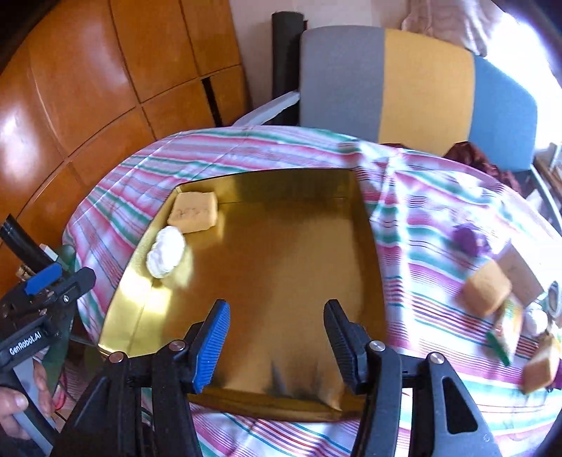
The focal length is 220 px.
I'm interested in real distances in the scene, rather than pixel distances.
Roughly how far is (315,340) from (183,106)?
1.13m

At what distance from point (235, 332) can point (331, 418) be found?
129 mm

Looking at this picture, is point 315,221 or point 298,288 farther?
point 315,221

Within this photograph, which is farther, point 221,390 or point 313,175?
point 313,175

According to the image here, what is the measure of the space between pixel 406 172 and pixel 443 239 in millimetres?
150

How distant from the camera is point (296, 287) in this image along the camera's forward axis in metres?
0.23

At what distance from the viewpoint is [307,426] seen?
0.458 feet

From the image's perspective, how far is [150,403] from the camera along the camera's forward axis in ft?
0.50

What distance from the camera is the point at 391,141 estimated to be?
723 mm

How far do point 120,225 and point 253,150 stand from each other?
0.33 m

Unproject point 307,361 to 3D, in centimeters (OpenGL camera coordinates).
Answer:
(3.0, -10.9, -18.0)

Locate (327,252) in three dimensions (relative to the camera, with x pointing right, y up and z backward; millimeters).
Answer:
(60, -8, -251)

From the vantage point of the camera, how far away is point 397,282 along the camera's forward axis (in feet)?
0.65

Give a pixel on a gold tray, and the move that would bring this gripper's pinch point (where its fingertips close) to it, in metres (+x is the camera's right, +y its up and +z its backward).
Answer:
[365,225], offset (0.097, 0.058, -0.093)

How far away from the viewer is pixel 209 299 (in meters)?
0.24

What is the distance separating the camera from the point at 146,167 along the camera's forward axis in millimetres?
523

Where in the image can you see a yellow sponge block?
(486, 291)

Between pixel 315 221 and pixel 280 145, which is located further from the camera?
pixel 280 145

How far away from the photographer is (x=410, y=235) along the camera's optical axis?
252 millimetres
